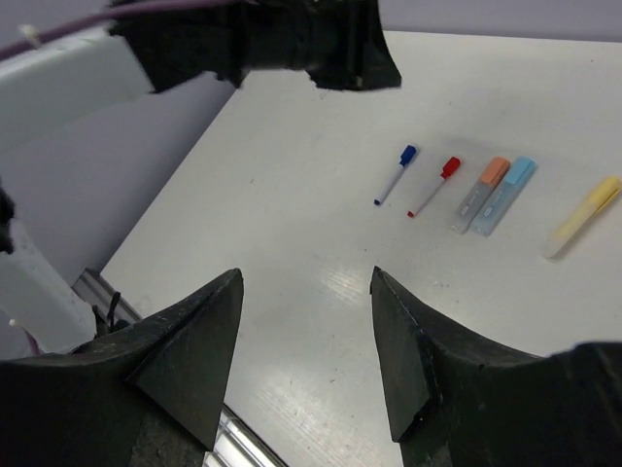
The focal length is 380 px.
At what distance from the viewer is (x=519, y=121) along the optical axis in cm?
52.9

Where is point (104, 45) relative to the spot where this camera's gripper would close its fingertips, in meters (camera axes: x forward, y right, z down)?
(0.125, -0.150, -0.153)

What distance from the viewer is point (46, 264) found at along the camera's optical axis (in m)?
0.419

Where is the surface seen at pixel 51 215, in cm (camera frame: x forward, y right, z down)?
(71.6, -50.5, -3.0)

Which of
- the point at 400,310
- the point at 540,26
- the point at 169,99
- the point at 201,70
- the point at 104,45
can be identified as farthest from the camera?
the point at 169,99

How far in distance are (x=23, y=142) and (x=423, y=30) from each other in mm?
658

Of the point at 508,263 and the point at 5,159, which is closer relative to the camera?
the point at 508,263

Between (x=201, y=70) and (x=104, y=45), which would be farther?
(x=201, y=70)

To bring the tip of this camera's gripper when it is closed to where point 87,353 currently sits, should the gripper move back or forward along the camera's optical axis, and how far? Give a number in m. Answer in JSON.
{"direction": "back", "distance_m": 0.080}

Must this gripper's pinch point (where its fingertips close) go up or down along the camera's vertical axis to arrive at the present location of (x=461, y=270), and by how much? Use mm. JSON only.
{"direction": "down", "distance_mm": 30}

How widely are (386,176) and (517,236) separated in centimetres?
20.6

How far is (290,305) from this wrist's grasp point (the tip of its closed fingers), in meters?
0.417

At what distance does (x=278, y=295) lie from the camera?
0.571 meters

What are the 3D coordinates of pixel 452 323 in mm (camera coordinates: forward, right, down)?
(92, 32, 22)

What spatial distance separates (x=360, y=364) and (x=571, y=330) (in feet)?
0.773

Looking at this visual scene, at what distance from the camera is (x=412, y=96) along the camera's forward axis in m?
0.636

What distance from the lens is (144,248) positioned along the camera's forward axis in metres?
0.759

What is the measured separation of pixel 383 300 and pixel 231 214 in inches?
23.71

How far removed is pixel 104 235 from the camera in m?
0.805

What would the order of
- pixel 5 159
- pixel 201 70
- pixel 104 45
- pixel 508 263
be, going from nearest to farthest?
pixel 104 45, pixel 201 70, pixel 508 263, pixel 5 159

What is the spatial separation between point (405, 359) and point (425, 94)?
24.14 inches

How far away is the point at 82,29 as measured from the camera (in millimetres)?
276

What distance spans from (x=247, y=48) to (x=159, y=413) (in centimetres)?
31.1

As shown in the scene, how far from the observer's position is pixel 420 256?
0.503 metres

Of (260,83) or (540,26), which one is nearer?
(540,26)

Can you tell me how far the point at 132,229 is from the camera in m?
0.802

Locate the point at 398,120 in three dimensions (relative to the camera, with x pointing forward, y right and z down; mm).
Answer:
(625, 132, -182)
